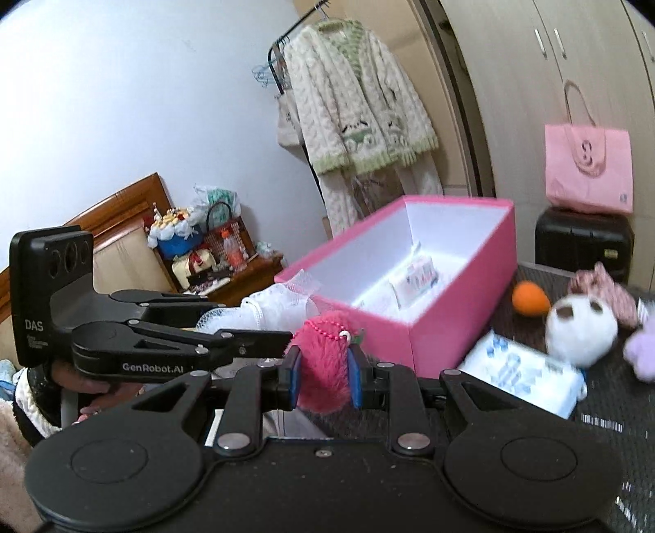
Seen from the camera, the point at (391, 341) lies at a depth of 10 inches.
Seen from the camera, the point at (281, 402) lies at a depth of 4 inches.
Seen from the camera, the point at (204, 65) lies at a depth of 47 inches.
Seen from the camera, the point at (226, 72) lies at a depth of 50 inches.
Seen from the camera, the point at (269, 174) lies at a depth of 61 inches.
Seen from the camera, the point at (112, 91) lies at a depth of 39 inches.
